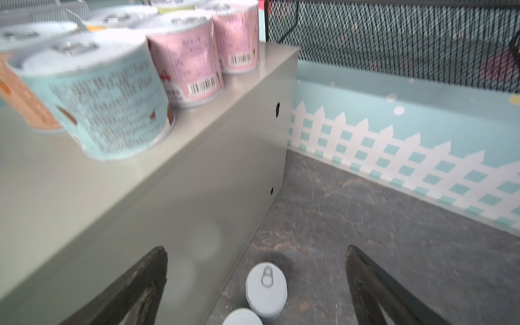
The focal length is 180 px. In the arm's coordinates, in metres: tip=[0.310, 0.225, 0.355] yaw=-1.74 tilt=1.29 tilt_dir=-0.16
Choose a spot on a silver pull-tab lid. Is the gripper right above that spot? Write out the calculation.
Silver pull-tab lid: pixel (73, 49)
Going straight down, the gripper lands: below the image
Gap right in the image: about -0.120 m
Gap up in the image: about 0.101 m
Image right, in the arm's axes = (cos(yaw), sin(yaw)) = (cos(-1.74), sin(-1.74)) = (-0.168, -0.986)
Image up, in the arm's axes = (-sin(yaw), cos(yaw)) = (0.986, -0.168)
Move = gap right * image right + gap up * image up = -0.120 * (-0.168, -0.986) + 0.101 * (0.986, -0.168) = (0.120, 0.101) m
Target = tip + move = (0.310, 0.225) + (0.120, 0.101) = (0.430, 0.326) m
Distance to move = sqrt(0.120^2 + 0.101^2) = 0.157 m
Lined up (within 0.02 m)? 0.157 >= 0.02, so no
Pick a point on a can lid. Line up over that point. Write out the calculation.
Can lid: pixel (266, 285)
Going straight down, the gripper lands: below the image
Gap right in the image: about 0.017 m
Gap up in the image: about 0.055 m
Image right, in the arm's axes = (cos(yaw), sin(yaw)) = (cos(-1.74), sin(-1.74)) = (-0.168, -0.986)
Image up, in the arm's axes = (-sin(yaw), cos(yaw)) = (0.986, -0.168)
Move = gap right * image right + gap up * image up = 0.017 * (-0.168, -0.986) + 0.055 * (0.986, -0.168) = (0.051, -0.026) m
Target = tip + move = (0.310, 0.225) + (0.051, -0.026) = (0.361, 0.199) m
Distance to move = sqrt(0.051^2 + (-0.026)^2) = 0.057 m
Lined up already (within 0.02 m)? 0.057 >= 0.02, so no
